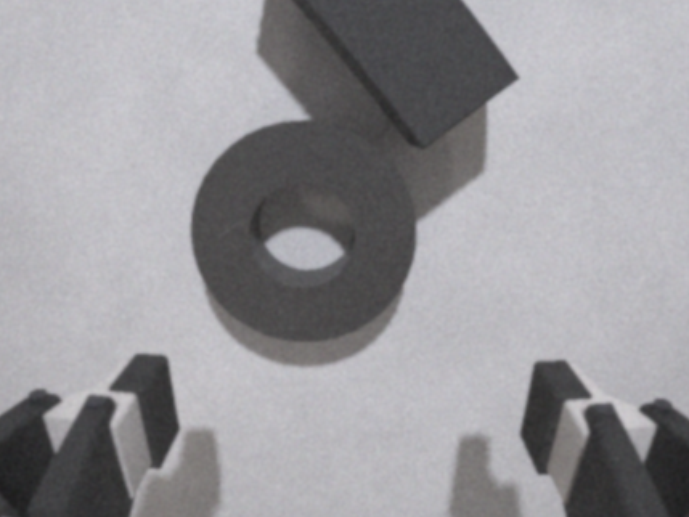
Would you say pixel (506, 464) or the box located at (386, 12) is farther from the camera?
Pixel (506, 464).
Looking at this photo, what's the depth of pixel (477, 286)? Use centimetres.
17.5 cm.
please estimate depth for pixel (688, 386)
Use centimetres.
18.7 cm.
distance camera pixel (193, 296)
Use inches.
7.0 in.
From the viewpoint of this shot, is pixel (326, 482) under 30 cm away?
Yes.
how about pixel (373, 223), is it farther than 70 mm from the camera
Yes.
